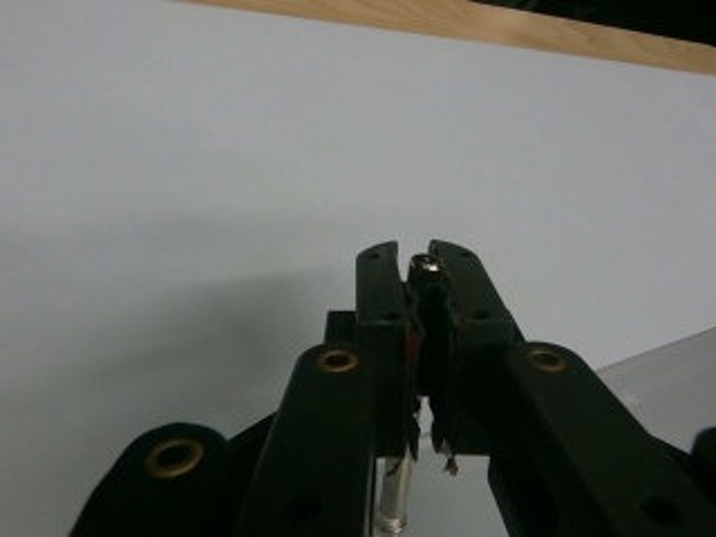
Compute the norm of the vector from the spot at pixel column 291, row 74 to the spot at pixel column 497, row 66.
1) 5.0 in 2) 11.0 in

1

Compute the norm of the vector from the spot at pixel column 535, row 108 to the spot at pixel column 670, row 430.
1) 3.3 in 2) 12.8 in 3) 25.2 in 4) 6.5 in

4

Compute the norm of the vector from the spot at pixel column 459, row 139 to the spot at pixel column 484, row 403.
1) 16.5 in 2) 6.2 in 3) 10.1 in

2

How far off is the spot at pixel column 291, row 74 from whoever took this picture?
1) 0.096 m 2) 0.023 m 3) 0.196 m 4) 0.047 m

3

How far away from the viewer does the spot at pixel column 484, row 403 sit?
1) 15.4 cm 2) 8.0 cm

2

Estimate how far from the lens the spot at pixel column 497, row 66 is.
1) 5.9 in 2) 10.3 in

2

